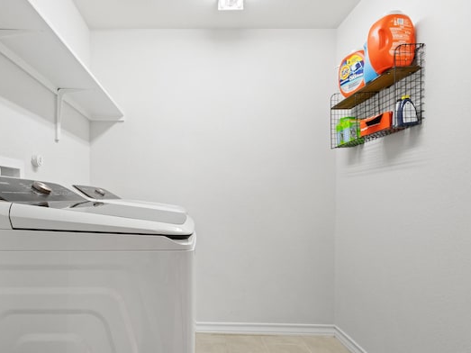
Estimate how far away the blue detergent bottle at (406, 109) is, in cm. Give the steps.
Opposite edges: (406, 94), (406, 127)
Real size ≈ 15.8 cm
Size in pixels = 127 − 94 = 33 px
Focal length ≈ 340 px
Distance from the camera = focal length × real size ÷ size in pixels = 340 × 15.8 ÷ 33 = 162.8 cm
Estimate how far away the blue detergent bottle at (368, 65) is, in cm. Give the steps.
Opposite edges: (364, 44), (376, 78)
Real size ≈ 19.8 cm
Size in pixels = √((376 − 364)² + (78 − 44)²) = 36 px
Distance from the camera = focal length × real size ÷ size in pixels = 340 × 19.8 ÷ 36 = 187.0 cm
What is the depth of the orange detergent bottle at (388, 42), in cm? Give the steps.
Opposite edges: (391, 13), (391, 68)
Real size ≈ 27.1 cm
Size in pixels = 68 − 13 = 55 px
Distance from the camera = focal length × real size ÷ size in pixels = 340 × 27.1 ÷ 55 = 167.5 cm
